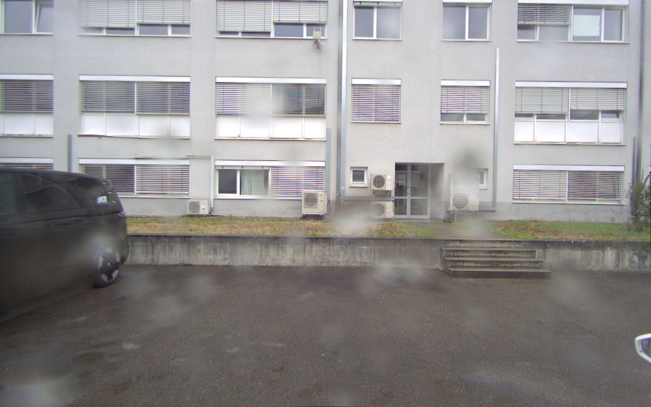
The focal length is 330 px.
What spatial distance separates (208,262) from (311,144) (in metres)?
6.75

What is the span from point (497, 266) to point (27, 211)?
25.9 ft

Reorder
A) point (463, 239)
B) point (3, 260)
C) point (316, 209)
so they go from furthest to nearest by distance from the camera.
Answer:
point (316, 209) → point (463, 239) → point (3, 260)

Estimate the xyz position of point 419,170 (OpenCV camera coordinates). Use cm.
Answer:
(447, -167, 1633)

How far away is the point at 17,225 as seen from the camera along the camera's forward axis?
4.03m

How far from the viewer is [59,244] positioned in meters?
4.78

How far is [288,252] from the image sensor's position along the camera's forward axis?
24.5ft

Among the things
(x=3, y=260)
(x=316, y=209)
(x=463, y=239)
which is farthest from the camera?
(x=316, y=209)

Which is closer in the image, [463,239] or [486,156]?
[463,239]

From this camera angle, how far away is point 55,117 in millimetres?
12758

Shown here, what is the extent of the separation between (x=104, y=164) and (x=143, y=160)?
443 cm

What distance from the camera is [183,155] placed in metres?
12.8

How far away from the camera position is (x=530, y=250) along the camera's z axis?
7.22 metres

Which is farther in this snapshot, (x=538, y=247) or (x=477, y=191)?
(x=477, y=191)

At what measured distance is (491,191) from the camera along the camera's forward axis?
12939 mm

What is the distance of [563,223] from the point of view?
10.6 metres

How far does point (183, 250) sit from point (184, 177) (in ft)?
20.5

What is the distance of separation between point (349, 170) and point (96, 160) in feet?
32.1

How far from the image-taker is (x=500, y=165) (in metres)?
12.9

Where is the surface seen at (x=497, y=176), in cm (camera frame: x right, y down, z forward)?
(659, -110, 1294)

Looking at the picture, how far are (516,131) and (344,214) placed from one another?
748 cm

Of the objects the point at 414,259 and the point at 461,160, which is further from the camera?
the point at 461,160

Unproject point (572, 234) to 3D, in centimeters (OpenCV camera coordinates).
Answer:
(582, 66, 794)
